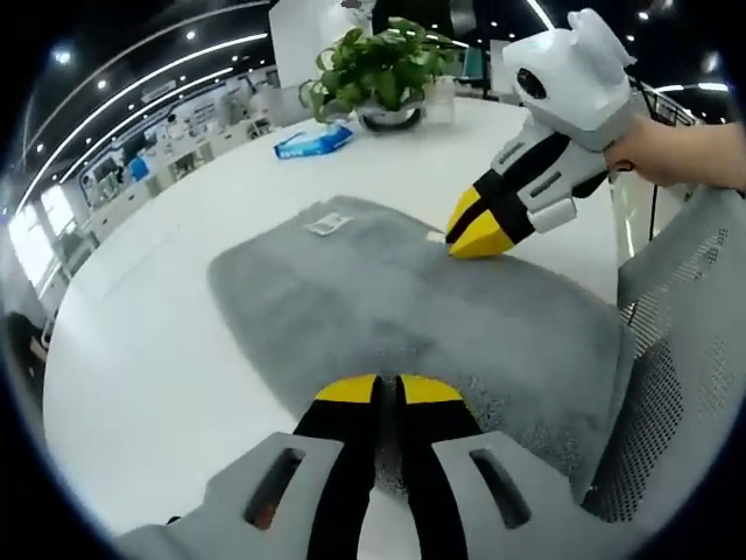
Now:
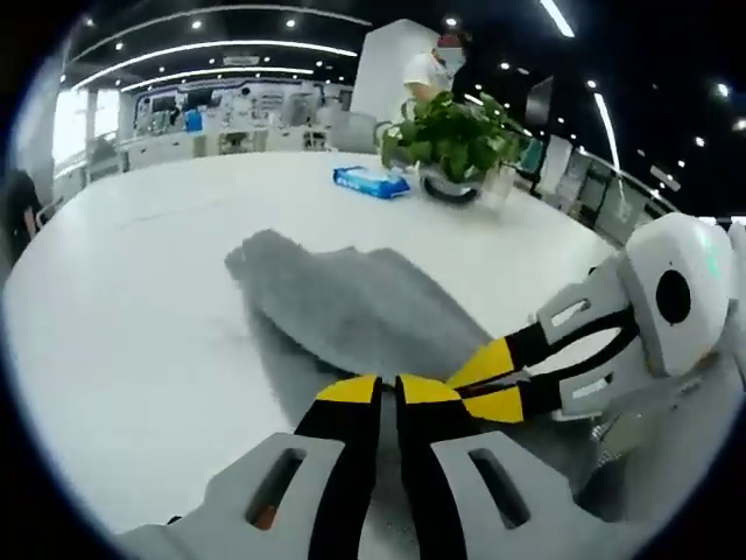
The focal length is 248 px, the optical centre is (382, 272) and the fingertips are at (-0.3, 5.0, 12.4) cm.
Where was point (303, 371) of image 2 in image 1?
[293, 358]
